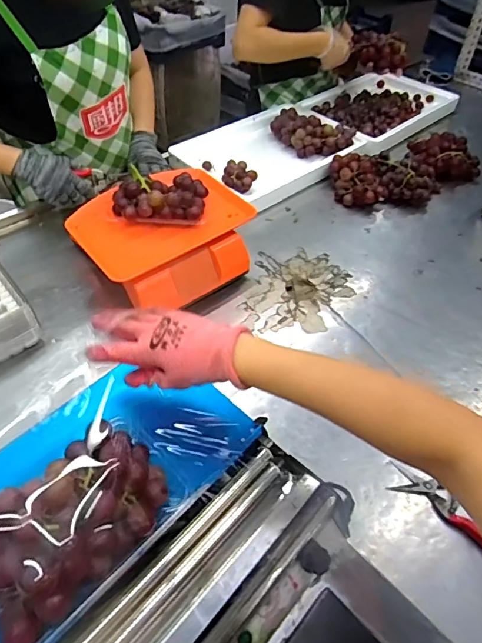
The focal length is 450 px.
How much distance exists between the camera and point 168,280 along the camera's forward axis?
772 millimetres

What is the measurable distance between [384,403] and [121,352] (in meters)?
0.243

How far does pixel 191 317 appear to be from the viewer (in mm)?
455

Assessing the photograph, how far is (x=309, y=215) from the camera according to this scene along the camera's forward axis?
103.7 cm

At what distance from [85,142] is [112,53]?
18.3cm

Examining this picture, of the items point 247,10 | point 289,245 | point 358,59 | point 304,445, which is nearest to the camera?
point 304,445

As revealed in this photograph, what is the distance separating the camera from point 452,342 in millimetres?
808

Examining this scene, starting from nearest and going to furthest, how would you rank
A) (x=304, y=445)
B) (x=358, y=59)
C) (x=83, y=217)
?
(x=304, y=445), (x=83, y=217), (x=358, y=59)

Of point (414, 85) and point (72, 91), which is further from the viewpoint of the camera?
point (414, 85)

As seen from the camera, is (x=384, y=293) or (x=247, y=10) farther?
(x=247, y=10)

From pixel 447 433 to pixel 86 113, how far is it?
862mm

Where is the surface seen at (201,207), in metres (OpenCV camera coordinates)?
(-0.069, -0.201, 0.777)

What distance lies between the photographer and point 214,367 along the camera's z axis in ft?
1.363

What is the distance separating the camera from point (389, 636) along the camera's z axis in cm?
44.2

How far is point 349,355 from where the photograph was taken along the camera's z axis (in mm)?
769

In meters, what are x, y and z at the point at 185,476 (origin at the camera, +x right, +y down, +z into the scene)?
(-0.053, 0.144, 0.444)

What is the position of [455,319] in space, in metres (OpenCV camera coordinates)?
(0.389, -0.007, 0.838)

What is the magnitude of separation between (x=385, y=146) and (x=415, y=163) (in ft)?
0.501

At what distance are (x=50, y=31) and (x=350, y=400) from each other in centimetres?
77.3

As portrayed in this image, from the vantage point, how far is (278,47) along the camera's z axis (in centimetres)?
119.1

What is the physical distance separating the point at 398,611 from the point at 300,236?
0.692 m

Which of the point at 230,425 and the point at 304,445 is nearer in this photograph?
the point at 230,425

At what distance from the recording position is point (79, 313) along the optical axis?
2.645ft
